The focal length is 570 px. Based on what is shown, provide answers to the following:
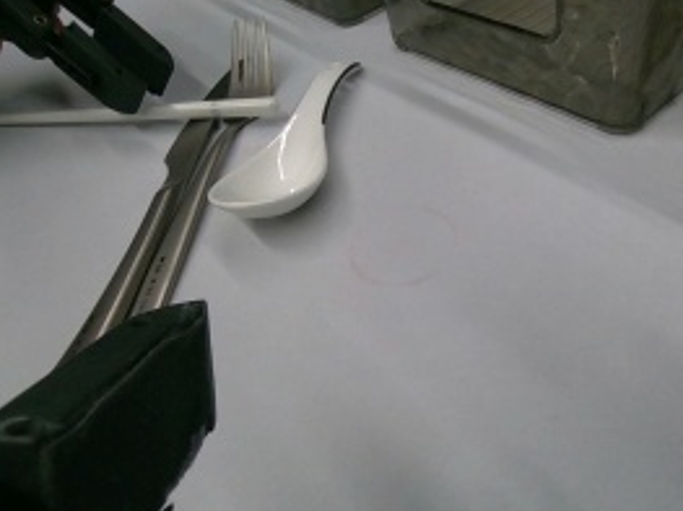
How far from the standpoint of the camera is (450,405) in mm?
155

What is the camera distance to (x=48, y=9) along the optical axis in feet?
0.980

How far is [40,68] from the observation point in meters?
0.408

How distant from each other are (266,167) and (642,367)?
0.534ft

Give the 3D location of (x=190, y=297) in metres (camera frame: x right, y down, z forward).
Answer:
(-0.054, 0.015, 0.215)

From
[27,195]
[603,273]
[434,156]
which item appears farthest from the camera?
[27,195]

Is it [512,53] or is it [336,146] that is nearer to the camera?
[512,53]

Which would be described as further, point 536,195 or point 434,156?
point 434,156

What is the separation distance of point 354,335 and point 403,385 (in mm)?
26

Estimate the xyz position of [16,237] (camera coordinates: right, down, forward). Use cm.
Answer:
(-14.2, -0.8, 27.3)

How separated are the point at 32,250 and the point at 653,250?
0.817 ft

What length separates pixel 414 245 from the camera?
20.2 cm

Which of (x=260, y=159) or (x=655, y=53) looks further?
(x=260, y=159)

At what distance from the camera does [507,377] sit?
0.155 m

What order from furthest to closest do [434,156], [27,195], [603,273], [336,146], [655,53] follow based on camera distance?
[27,195], [336,146], [434,156], [655,53], [603,273]

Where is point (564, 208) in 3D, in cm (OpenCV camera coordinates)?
(8.0, -1.7, 19.3)

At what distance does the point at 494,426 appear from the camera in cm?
14.6

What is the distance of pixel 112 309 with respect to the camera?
21.7cm

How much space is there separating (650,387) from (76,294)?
20.7 cm

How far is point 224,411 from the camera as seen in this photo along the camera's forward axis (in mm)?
176

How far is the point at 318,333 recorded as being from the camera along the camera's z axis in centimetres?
18.6

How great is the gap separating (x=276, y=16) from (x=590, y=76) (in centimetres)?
23.2

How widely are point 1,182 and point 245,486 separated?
9.23 inches
